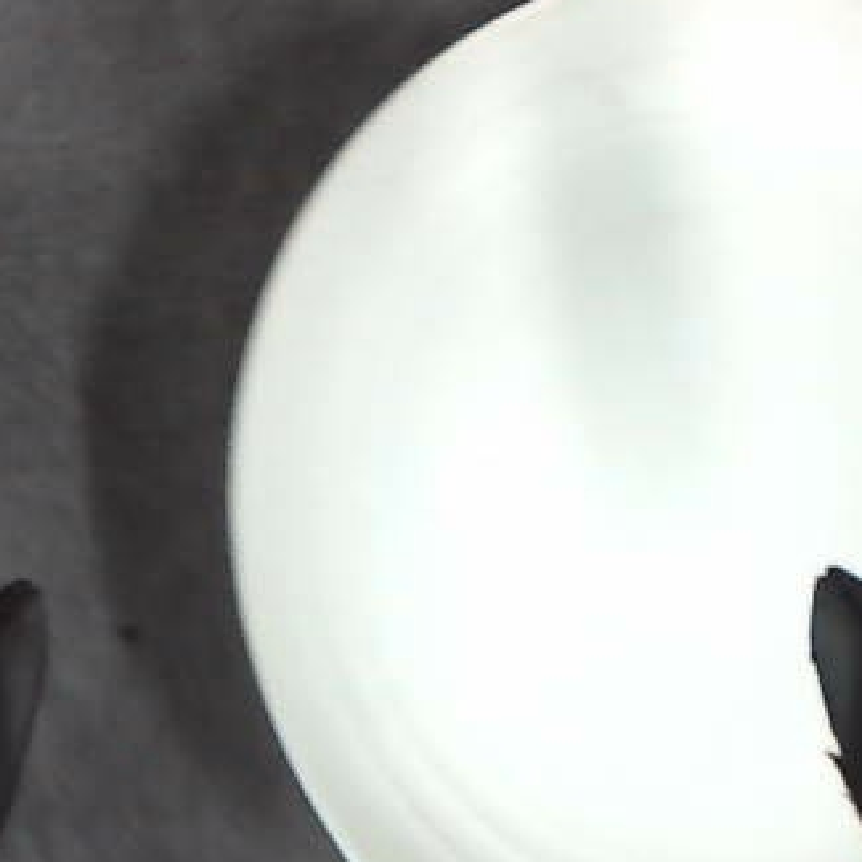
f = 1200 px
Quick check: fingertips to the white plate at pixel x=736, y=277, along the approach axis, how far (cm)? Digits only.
13.5
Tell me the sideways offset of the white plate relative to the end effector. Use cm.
right by 6.3
